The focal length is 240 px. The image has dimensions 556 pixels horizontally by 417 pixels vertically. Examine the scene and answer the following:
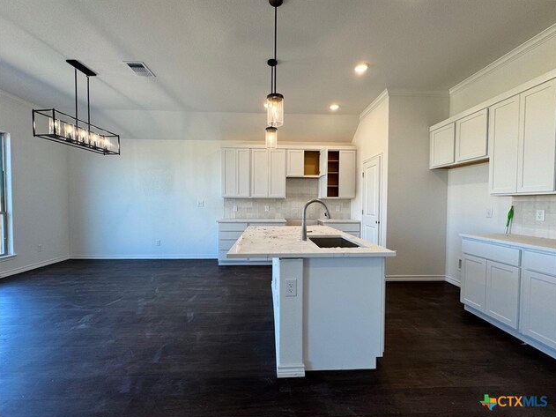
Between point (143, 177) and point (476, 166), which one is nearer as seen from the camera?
point (476, 166)

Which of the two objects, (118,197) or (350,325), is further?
(118,197)

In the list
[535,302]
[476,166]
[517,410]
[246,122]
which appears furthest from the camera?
[246,122]

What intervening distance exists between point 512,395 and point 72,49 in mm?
4866

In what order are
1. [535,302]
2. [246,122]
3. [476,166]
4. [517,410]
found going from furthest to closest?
[246,122], [476,166], [535,302], [517,410]

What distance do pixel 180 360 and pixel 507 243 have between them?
9.73 feet

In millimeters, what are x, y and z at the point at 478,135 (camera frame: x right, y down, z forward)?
(2297, -835, 2743)

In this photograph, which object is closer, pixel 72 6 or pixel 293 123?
pixel 72 6

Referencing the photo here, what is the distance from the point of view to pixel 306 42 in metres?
2.46

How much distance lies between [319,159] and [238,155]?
5.68ft

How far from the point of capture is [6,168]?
12.7 feet

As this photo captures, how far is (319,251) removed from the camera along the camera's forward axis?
1.70 metres

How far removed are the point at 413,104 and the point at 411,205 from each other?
1.51m

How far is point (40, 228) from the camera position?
4.42 metres

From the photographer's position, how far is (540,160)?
83.2 inches

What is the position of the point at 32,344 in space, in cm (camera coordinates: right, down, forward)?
(-214, 118, 210)

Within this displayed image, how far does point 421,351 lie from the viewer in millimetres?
1990

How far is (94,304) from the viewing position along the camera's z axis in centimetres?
291

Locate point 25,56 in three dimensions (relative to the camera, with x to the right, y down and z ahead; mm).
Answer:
(-2902, -1741, 2777)

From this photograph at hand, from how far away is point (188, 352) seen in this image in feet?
6.57

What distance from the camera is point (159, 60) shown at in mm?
2816

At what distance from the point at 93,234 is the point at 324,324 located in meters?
5.49

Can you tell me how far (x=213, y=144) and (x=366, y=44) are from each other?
3639 mm
